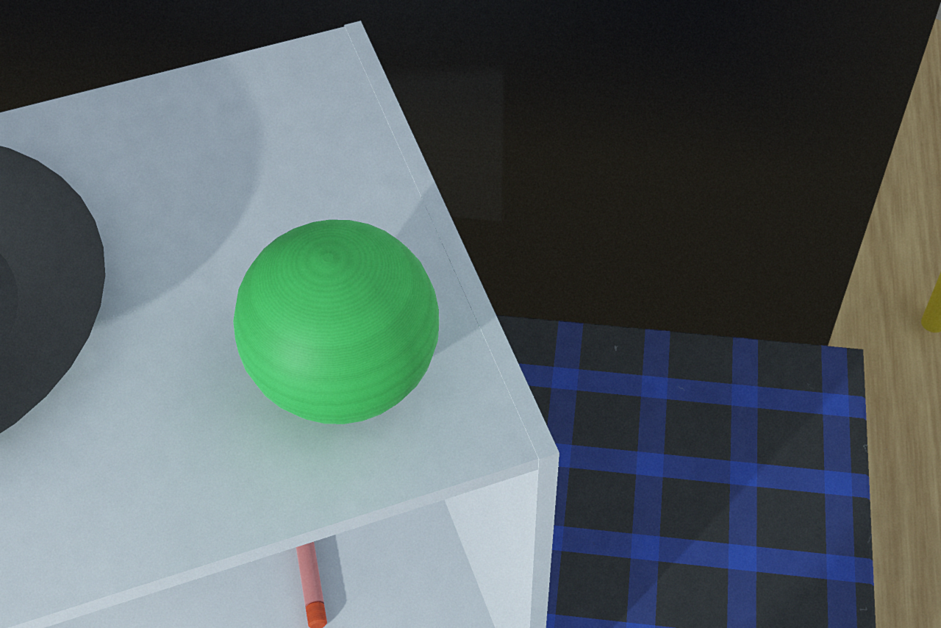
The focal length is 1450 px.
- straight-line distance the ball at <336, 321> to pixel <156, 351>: 0.10 meters
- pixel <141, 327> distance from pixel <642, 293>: 0.48 meters
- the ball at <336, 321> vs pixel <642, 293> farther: pixel <642, 293>
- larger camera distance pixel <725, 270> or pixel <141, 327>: pixel <725, 270>
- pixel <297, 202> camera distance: 0.55 meters
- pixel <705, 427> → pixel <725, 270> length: 0.18 meters
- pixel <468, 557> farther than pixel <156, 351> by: 0.19 meters
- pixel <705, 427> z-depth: 0.75 meters
